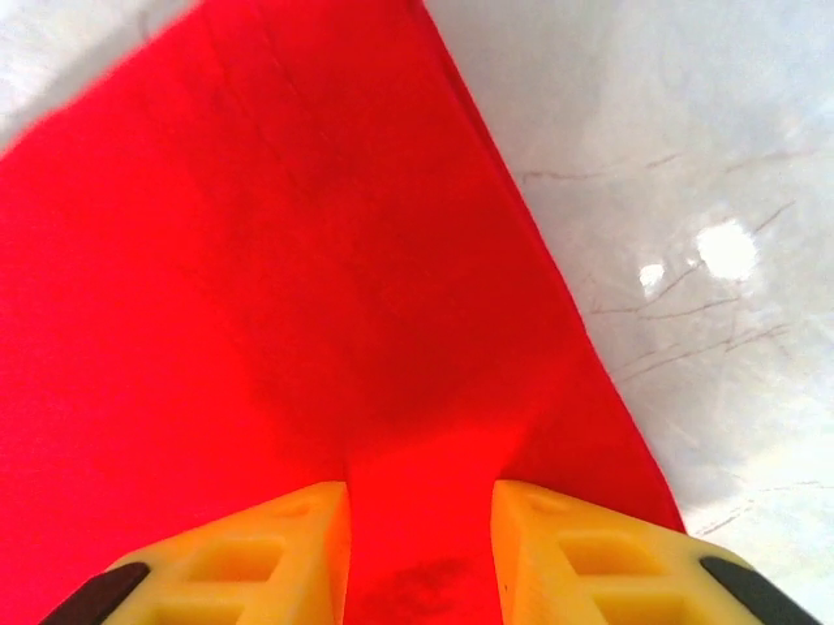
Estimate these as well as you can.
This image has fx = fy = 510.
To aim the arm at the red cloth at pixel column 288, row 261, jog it 2.0 centimeters to the left and 4.6 centimeters up.
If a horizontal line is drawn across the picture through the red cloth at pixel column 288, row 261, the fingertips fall below it.
